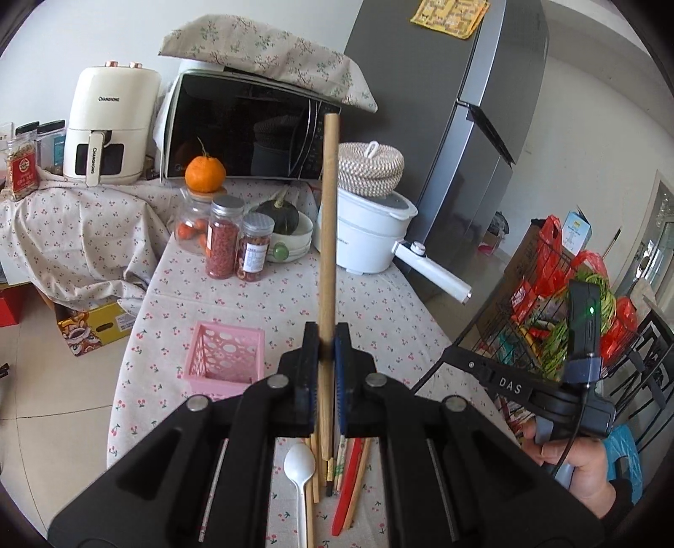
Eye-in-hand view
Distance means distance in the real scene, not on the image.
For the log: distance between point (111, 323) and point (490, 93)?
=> 122.4 centimeters
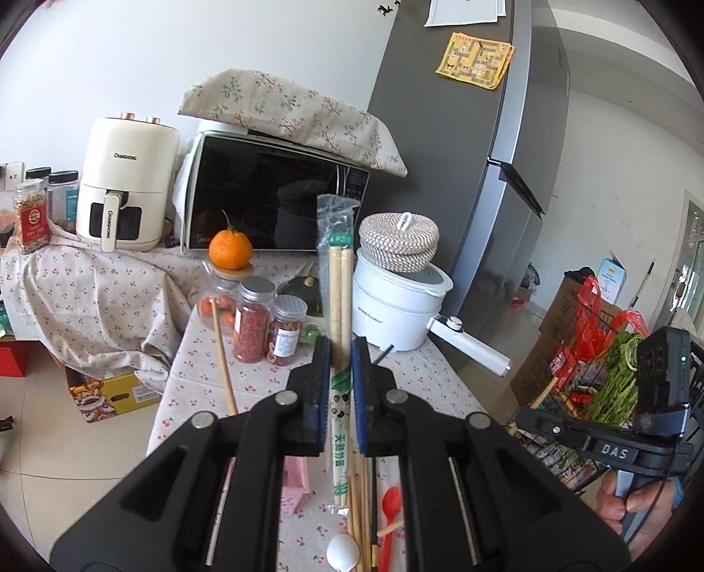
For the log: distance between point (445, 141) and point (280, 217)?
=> 52.9 centimeters
